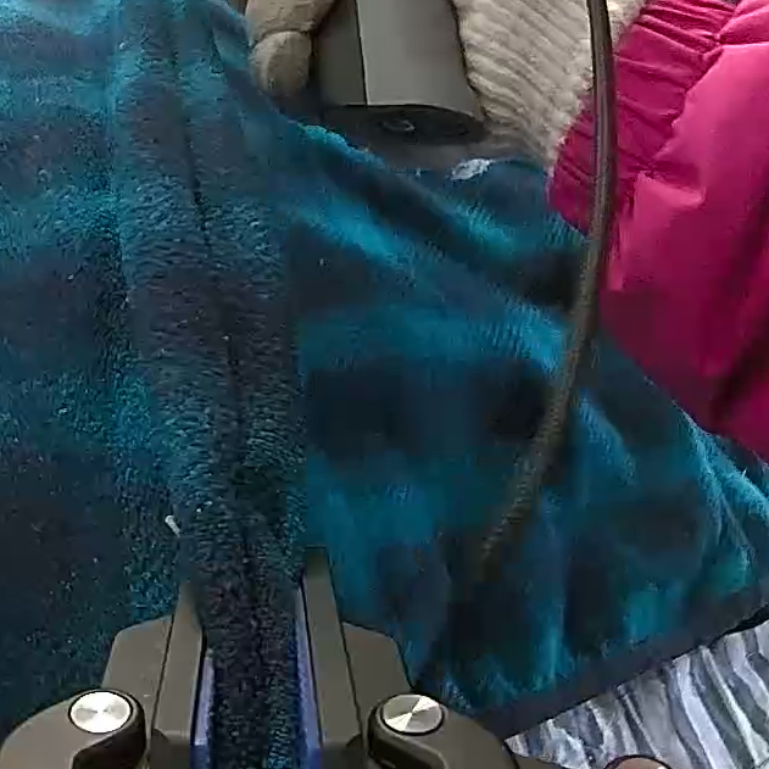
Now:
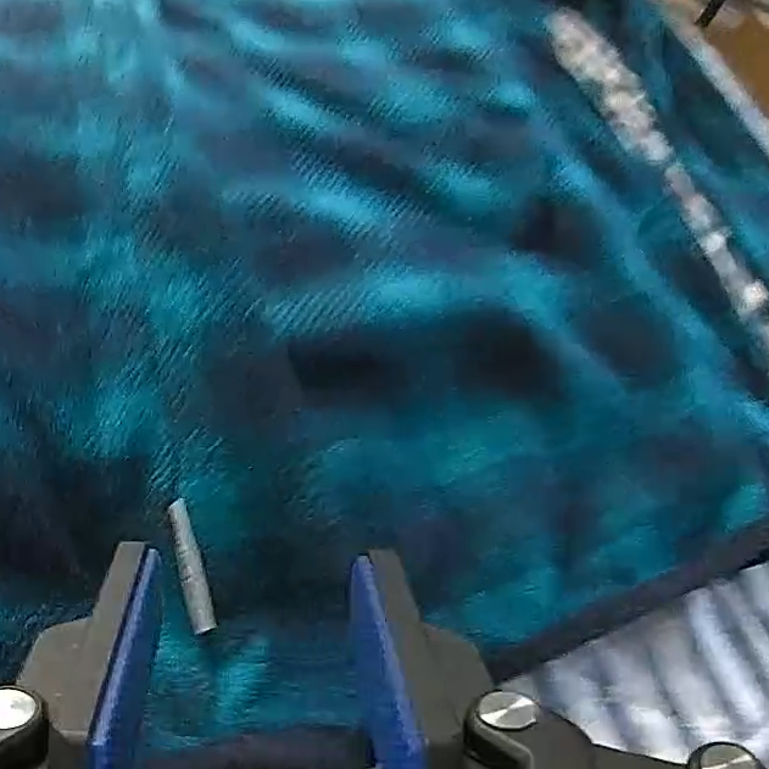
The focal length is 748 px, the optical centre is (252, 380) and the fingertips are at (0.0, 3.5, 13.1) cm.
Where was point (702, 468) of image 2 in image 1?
[694, 535]
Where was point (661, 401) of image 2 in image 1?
[660, 466]
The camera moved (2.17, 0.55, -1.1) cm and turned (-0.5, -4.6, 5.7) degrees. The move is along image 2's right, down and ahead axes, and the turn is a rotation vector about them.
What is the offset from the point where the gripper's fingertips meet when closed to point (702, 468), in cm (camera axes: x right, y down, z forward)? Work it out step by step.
In image 1: (694, 535)
Lens distortion: too large to triangulate
Estimated depth ≈ 21.5 cm
Right of the camera ≈ 15.0 cm
Down from the camera ≈ 2.9 cm
From the fingertips = (right, down, depth) - fingertips = (15.0, 2.9, 21.5) - (0.0, 3.5, 13.1) = (15.0, -0.6, 8.4) cm
Would closing now pinch that exact spot? no
